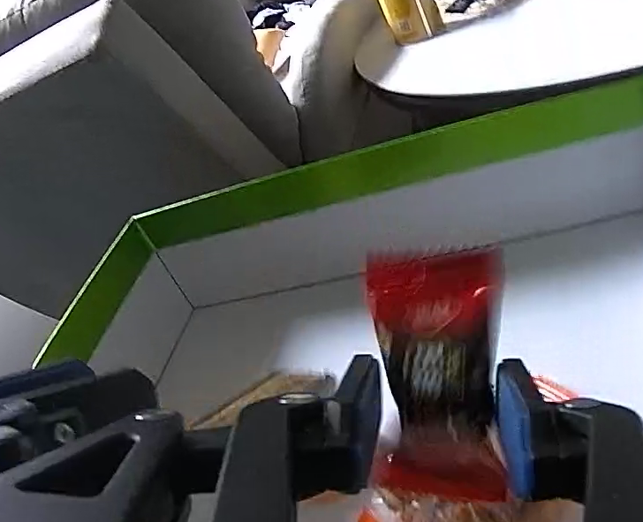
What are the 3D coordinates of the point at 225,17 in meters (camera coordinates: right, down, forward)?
(-0.110, -0.259, 0.672)

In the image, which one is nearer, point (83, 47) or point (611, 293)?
point (611, 293)

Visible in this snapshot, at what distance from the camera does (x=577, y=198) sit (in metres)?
0.28

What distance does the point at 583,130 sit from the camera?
0.26 meters

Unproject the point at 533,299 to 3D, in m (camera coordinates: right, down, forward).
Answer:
(0.089, 0.017, 0.266)

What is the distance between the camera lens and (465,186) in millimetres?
288

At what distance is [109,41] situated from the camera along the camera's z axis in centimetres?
53.1

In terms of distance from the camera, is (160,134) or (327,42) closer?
(160,134)

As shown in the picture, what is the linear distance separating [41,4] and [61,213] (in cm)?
25.0

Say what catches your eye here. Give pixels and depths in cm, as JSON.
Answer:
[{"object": "green-rimmed white cardboard box", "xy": [430, 165], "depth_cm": 28.5}, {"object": "blurred red-and-black snack packet", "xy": [434, 332], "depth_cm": 13.6}]

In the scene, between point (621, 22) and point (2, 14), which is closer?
point (2, 14)

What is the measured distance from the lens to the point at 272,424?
3.65 inches

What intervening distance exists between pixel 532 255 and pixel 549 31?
1.884ft

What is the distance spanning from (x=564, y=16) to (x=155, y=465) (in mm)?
839

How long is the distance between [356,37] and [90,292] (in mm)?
806

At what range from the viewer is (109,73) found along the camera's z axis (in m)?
0.55

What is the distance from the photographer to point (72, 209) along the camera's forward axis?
2.433 feet

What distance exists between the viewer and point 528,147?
268 mm
